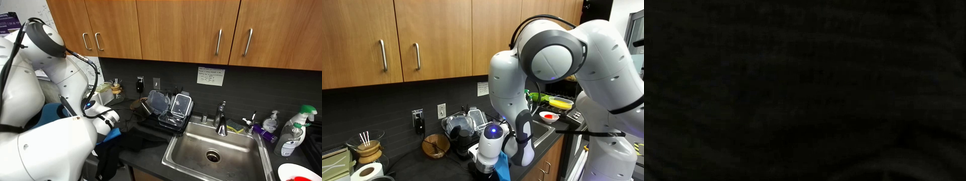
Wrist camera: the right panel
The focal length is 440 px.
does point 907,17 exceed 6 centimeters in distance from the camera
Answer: yep
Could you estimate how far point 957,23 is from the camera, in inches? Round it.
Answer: Looks like 5 inches.
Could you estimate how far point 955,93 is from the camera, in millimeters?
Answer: Looks like 136 millimeters.
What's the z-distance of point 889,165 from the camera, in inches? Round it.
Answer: 5 inches.
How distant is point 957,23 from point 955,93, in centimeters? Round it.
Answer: It's about 2 centimeters.
